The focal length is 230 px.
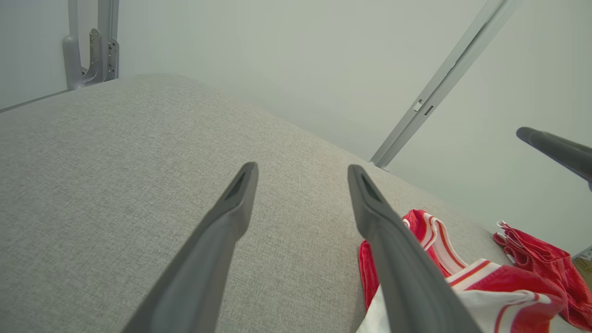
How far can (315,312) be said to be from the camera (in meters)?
0.192

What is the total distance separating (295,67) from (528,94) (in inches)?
25.83

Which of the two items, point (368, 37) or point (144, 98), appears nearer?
point (144, 98)

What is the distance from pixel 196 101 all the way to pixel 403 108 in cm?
57.5

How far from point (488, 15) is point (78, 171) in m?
0.836

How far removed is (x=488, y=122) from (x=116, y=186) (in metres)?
0.871

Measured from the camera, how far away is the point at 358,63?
624mm

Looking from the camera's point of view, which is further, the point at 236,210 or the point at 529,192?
the point at 529,192

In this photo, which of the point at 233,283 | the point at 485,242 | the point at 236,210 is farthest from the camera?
the point at 485,242

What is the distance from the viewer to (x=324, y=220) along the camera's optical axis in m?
0.275

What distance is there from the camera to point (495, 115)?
63.9 centimetres

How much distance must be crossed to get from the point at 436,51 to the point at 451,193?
483mm

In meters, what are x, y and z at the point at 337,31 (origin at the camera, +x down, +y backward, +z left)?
(-0.339, -0.590, -0.109)

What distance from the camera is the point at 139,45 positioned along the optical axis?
66.2cm

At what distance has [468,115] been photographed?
0.652 m

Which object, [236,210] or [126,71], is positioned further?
[126,71]

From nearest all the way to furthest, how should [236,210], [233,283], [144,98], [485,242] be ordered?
[236,210], [233,283], [144,98], [485,242]

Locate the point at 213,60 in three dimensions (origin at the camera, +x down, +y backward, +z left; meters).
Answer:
(-0.295, -0.662, 0.245)

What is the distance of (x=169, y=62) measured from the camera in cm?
68.1

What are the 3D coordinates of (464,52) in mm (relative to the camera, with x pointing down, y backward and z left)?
(-287, -583, -447)

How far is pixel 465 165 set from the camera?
28.61 inches

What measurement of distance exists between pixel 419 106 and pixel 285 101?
15.77 inches

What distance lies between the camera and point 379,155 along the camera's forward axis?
0.758 metres
